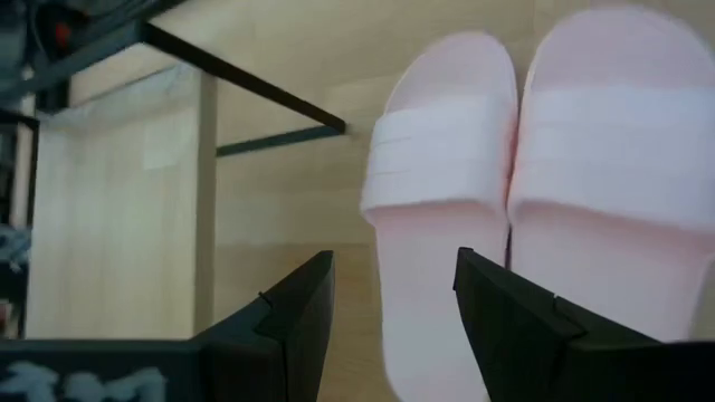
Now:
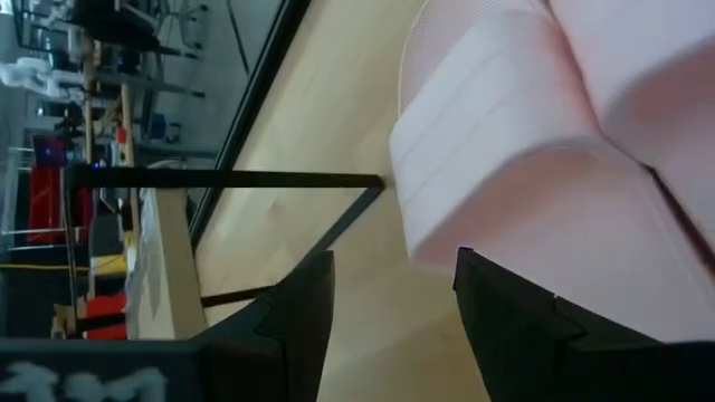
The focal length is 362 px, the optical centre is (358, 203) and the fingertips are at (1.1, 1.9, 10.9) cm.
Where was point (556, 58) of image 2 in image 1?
[505, 145]
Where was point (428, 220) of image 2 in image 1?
[388, 198]
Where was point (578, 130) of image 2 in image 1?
[495, 198]
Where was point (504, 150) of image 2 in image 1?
[452, 190]
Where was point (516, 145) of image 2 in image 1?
[460, 191]
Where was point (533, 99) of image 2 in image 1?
[481, 169]
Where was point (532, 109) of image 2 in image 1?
[478, 175]
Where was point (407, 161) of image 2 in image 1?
[382, 147]
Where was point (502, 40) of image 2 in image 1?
[481, 118]
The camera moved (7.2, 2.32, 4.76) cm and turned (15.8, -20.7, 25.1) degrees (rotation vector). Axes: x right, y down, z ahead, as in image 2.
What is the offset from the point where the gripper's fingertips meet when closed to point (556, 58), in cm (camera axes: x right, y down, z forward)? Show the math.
Match in image 1: (505, 145)
Lens distortion: small
With the camera's turn undone = (505, 145) rotated by (-15.8, 20.7, -25.1) degrees = (651, 141)
Disparity in x = 651 - 556 = 95 px
Pixels from centre = 651 - 358 = 293 px
Depth = (focal length * move right - pixels from centre * move ahead) / disparity = (362 * 7.2 - 293 * 4.76) / 95 = (2606.4 - 1394.68) / 95 = 1211.72 / 95 = 12.8 cm
Right of the camera = (x - centre x) * depth / focal length = (556 - 358) * 12.8 / 362 = 7.0 cm
Down from the camera = (y - centre y) * depth / focal length = (58 - 203) * 12.8 / 362 = -5.1 cm
From the fingertips = (right, down, depth) - fingertips = (7.0, -5.1, 12.8) - (1.1, 1.9, 10.9) = (5.9, -7.0, 1.9) cm
Between the fingers? no
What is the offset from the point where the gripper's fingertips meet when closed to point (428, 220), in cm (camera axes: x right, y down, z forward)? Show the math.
Match in image 1: (388, 198)
Lens distortion: small
With the camera's turn undone = (388, 198) rotated by (-15.8, 20.7, -25.1) degrees = (547, 257)
Disparity in x = 547 - 428 = 119 px
Pixels from centre = 547 - 358 = 189 px
Depth = (focal length * move right - pixels from centre * move ahead) / disparity = (362 * 7.2 - 189 * 4.76) / 119 = (2606.4 - 899.64) / 119 = 1706.76 / 119 = 14.3 cm
Right of the camera = (x - centre x) * depth / focal length = (428 - 358) * 14.3 / 362 = 2.8 cm
Down from the camera = (y - centre y) * depth / focal length = (220 - 203) * 14.3 / 362 = 0.7 cm
From the fingertips = (right, down, depth) - fingertips = (2.8, 0.7, 14.3) - (1.1, 1.9, 10.9) = (1.7, -1.2, 3.4) cm
Between the fingers? no
